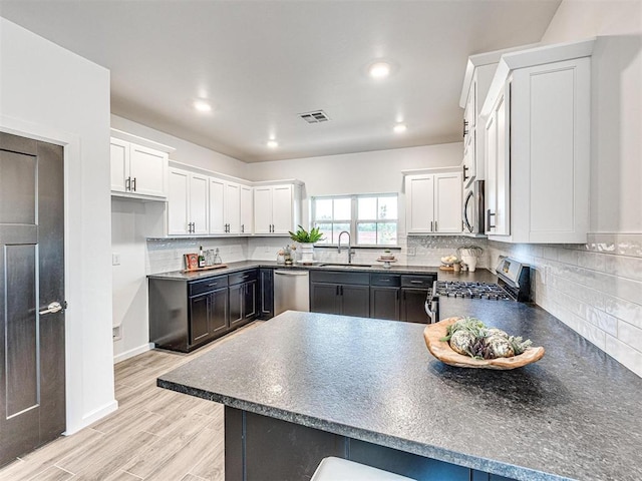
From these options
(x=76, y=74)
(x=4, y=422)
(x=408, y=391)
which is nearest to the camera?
(x=408, y=391)

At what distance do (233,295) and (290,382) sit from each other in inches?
144

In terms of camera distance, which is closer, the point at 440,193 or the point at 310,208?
the point at 440,193

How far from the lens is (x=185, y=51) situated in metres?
2.28

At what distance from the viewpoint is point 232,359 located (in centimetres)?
123

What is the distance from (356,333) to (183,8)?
211cm

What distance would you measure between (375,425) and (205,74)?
2.82 metres

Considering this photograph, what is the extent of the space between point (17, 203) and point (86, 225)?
1.37 ft

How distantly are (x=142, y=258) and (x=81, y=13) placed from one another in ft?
8.52

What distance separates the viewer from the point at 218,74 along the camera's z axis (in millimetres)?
2613

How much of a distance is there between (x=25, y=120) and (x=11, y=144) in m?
0.18

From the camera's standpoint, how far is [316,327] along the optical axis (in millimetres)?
1677

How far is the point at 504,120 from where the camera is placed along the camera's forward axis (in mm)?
1541

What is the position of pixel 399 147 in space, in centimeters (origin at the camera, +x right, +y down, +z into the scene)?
(122, -144, 486)

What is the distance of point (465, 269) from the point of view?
13.7ft

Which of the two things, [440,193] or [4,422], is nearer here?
[4,422]

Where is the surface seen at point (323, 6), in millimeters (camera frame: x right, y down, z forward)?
(15, -1367, 1825)

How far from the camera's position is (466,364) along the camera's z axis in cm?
102

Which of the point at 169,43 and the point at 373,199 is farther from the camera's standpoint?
the point at 373,199

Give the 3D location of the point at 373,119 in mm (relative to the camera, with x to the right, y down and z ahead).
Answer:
(616, -1413, 3656)

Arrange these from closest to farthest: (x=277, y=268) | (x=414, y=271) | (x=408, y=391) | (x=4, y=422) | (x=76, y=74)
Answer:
(x=408, y=391)
(x=4, y=422)
(x=76, y=74)
(x=414, y=271)
(x=277, y=268)

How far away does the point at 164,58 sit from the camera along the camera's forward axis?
7.75ft

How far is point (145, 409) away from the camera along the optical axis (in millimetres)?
2594
